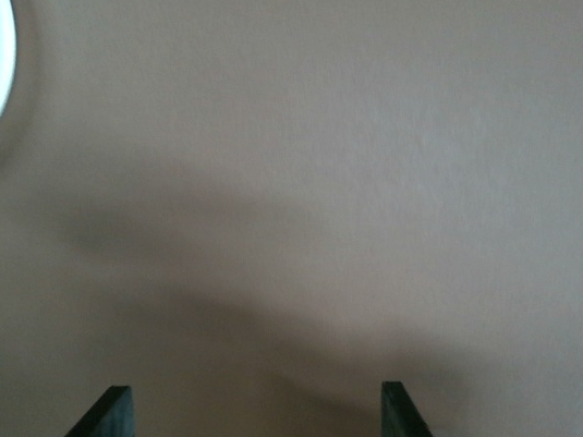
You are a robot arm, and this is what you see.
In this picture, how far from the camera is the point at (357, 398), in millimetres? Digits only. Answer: 239
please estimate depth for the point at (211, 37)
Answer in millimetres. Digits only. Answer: 211
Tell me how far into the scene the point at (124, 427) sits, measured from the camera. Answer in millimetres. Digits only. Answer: 141
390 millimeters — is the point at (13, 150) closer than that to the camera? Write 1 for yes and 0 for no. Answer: 1
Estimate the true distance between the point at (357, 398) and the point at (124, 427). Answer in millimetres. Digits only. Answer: 140
